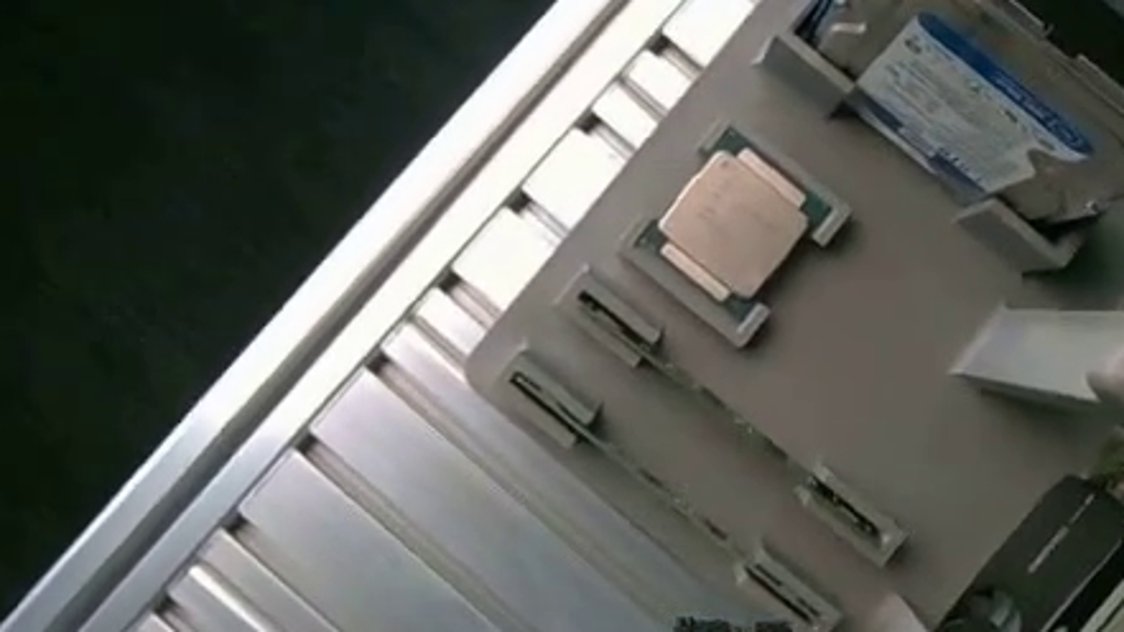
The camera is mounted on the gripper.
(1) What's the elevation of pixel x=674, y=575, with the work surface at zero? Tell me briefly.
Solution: It's 0 mm up.
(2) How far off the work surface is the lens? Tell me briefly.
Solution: The camera is at 379 mm.
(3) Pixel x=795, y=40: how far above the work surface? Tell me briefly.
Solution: Its height is 48 mm.
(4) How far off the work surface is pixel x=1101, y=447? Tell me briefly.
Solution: It's 17 mm up.
